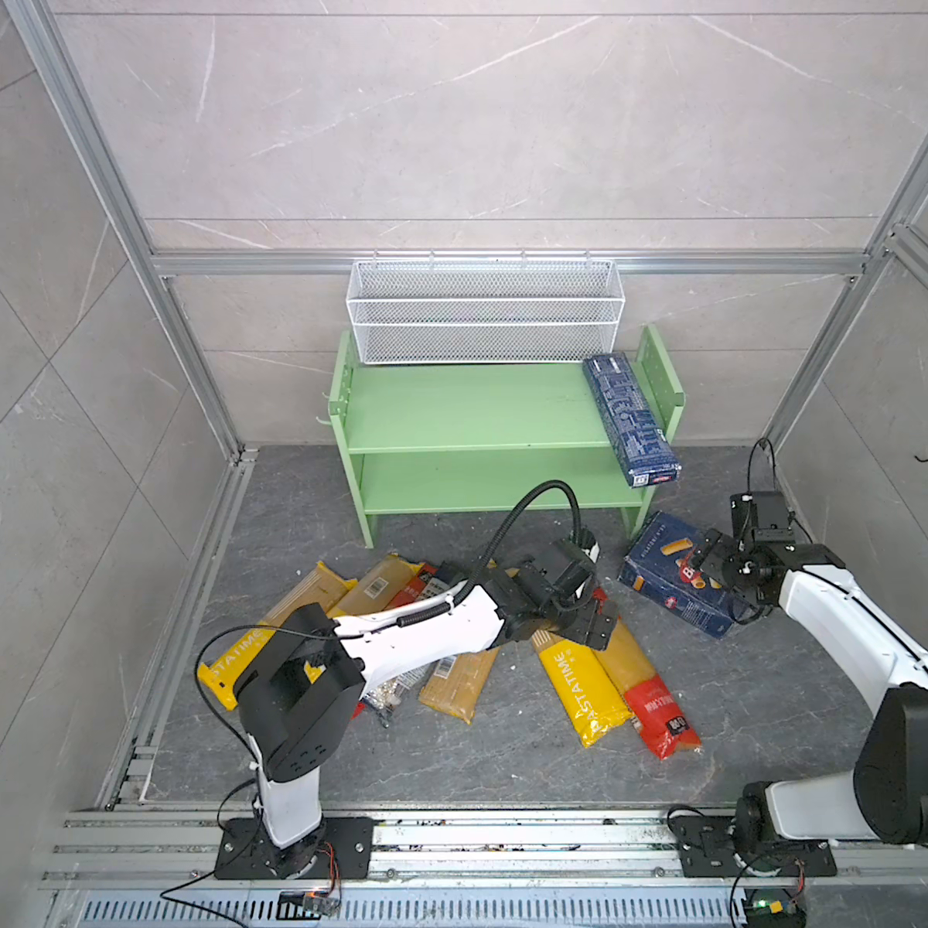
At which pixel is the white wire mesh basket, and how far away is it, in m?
(391, 322), 1.019 m
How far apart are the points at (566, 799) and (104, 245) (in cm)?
105.9
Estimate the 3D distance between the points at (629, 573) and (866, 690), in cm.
49.2
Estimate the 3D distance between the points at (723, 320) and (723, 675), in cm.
62.7
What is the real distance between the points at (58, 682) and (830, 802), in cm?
93.1
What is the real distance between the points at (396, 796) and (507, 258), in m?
0.828
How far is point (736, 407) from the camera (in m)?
1.191
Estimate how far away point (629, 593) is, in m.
0.999
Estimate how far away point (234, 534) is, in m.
1.089
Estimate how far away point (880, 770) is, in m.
0.451
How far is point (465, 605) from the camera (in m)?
0.580
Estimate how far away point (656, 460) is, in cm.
77.7
